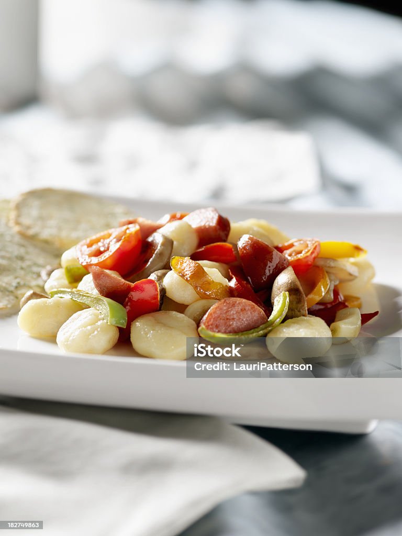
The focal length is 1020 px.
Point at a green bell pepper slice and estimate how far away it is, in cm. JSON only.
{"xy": [255, 332], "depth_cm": 43.3}
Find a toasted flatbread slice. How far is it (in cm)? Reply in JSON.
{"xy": [63, 216], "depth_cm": 60.7}
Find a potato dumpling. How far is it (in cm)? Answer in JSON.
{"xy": [162, 334], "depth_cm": 42.9}
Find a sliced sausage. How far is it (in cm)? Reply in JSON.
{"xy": [233, 316], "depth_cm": 43.5}
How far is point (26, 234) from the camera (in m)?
0.576
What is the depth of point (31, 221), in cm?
59.4
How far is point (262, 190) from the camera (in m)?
0.813
